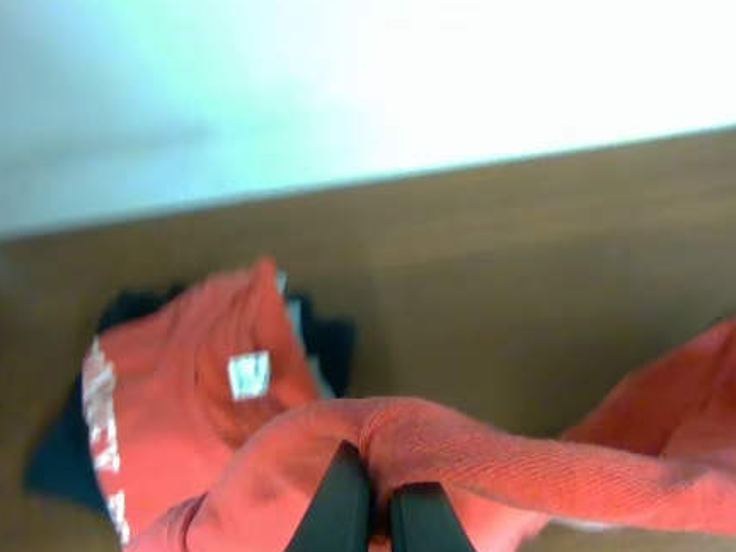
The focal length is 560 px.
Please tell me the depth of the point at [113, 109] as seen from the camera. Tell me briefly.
About 64.2 centimetres.
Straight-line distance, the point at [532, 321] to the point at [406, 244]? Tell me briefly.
Roughly 18.3 centimetres.
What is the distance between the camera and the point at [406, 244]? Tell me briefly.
About 70.5 centimetres from the camera.
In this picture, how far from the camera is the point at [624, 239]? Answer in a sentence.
It's 66.7 centimetres away.
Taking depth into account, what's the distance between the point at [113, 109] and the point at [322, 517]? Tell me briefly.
Around 67.9 centimetres, point to point.
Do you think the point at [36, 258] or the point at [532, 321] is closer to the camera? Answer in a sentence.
The point at [532, 321] is nearer the lens.
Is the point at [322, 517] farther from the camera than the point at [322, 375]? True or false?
false
